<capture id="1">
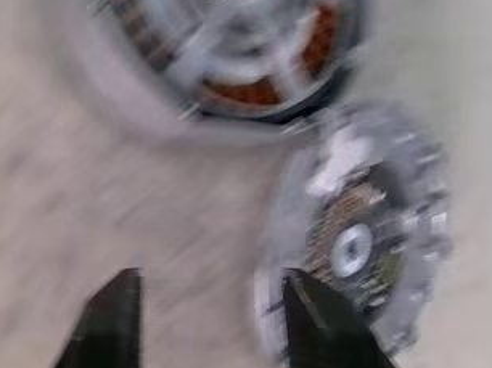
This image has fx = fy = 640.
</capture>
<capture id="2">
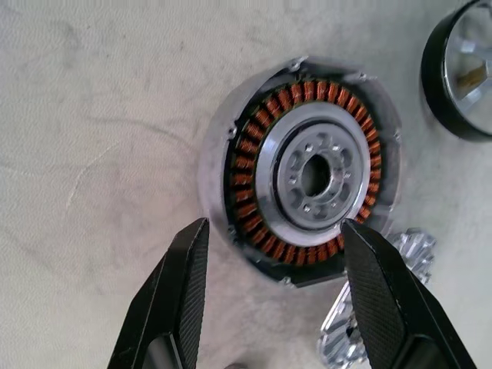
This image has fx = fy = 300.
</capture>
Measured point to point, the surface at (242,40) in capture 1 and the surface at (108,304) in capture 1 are 0.089m apart.
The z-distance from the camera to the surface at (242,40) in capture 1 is 0.155m.
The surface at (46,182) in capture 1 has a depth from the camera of 0.137m.
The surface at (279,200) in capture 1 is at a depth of 0.168m.
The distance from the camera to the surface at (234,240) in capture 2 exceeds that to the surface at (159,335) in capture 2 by 0.060m.
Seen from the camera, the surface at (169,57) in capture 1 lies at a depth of 0.143m.
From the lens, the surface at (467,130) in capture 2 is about 0.181m away.
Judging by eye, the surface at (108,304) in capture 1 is 0.085m from the camera.
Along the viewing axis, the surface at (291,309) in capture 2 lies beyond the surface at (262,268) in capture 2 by 0.038m.
